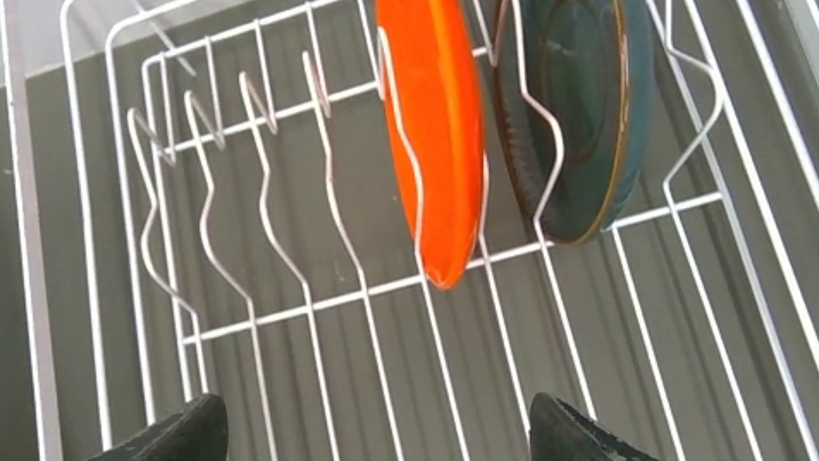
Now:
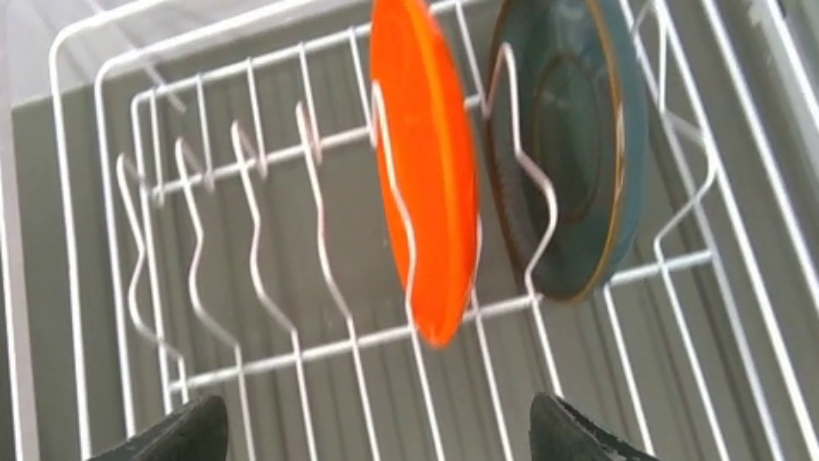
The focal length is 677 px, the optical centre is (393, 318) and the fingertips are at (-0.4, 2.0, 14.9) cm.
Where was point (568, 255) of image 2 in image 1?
[575, 196]
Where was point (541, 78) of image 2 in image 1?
[547, 21]
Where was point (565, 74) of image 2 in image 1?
[570, 15]
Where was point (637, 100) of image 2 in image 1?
[641, 26]
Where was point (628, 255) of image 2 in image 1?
[636, 192]
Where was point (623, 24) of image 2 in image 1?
out of view
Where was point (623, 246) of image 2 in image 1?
[629, 180]
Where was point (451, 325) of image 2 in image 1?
[458, 267]
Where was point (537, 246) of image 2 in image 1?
[545, 188]
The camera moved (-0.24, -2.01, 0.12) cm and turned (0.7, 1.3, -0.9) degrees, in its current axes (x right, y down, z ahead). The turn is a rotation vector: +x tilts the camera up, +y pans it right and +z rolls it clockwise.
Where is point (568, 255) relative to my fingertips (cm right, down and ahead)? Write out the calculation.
Same point in image 1: (575, 196)
Lens distortion: small
With the camera's turn undone = (575, 196) rotated by (-0.7, -1.3, 0.9) degrees = (560, 208)
Shift in y = 208 − 255 = -47 px
Pixels from centre = 208 − 318 = -110 px
Depth = (focal length × move down − pixels from centre × move ahead) ÷ shift = (677 × (-2.01) − (-110) × 0.12) ÷ (-47) = (-1360.77 − (-13.2)) ÷ (-47) = -1347.57 ÷ (-47) = 28.7 cm
Right of the camera = (x − centre x) × depth ÷ focal length = (568 − 393) × 28.7 ÷ 677 = 7.4 cm
Down from the camera = (y − centre y) × depth ÷ focal length = (255 − 318) × 28.7 ÷ 677 = -2.7 cm
From the fingertips = (right, down, depth) − fingertips = (7.4, -2.7, 28.7) − (-0.4, 2.0, 14.9) = (7.8, -4.7, 13.8) cm
Would the fingertips close on that exact spot? no
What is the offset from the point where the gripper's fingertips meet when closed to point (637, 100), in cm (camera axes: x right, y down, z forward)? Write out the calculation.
Same point in image 1: (641, 26)
Lens distortion: small
With the camera's turn undone = (641, 26) rotated by (-0.7, -1.3, 0.9) degrees = (627, 42)
Shift in y = 42 − 100 = -58 px
Pixels from centre = 42 − 318 = -276 px
Depth = (focal length × move down − pixels from centre × move ahead) ÷ shift = (677 × (-2.01) − (-276) × 0.12) ÷ (-58) = (-1360.77 − (-33.12)) ÷ (-58) = -1327.65 ÷ (-58) = 22.9 cm
Right of the camera = (x − centre x) × depth ÷ focal length = (637 − 393) × 22.9 ÷ 677 = 8.3 cm
Down from the camera = (y − centre y) × depth ÷ focal length = (100 − 318) × 22.9 ÷ 677 = -7.4 cm
From the fingertips = (right, down, depth) − fingertips = (8.3, -7.4, 22.9) − (-0.4, 2.0, 14.9) = (8.7, -9.4, 8.0) cm
Would the fingertips close on that exact spot? no
